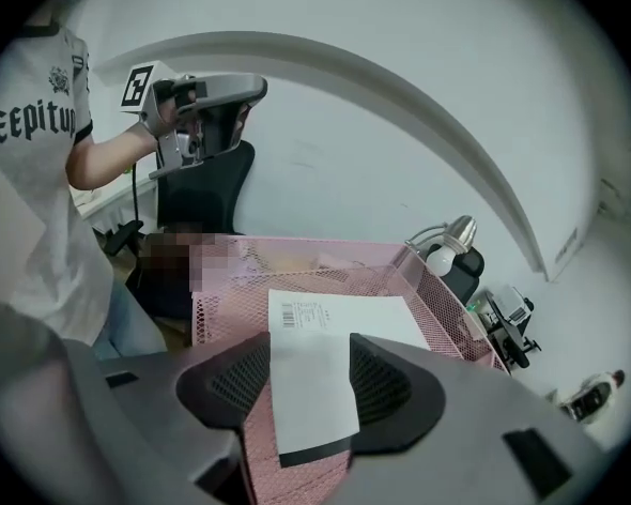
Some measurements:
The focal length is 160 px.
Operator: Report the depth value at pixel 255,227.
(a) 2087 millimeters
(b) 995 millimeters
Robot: b
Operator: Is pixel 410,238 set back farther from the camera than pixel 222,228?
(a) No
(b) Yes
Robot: b
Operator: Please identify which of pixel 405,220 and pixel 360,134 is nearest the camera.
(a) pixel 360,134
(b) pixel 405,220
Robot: a
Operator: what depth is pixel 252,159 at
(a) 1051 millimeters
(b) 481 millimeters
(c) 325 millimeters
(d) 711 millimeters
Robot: d
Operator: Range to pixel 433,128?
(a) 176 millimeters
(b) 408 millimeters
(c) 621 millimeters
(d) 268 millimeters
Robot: c
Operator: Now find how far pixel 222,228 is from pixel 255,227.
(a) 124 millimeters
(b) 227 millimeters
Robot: b
